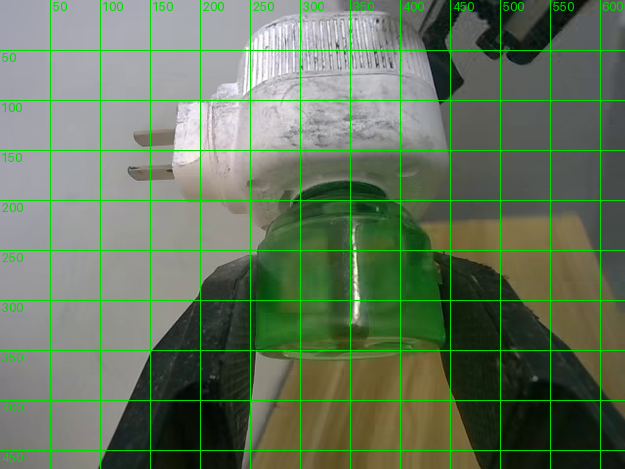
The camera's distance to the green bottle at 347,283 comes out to 3.0 in.
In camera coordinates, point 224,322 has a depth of 2.7 in.
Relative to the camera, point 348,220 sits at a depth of 3.2 in.
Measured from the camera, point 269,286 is 3.2 in away.
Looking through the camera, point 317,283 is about 3.1 in away.
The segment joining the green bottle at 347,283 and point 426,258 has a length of 0.8 in.
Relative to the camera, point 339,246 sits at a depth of 3.1 in.
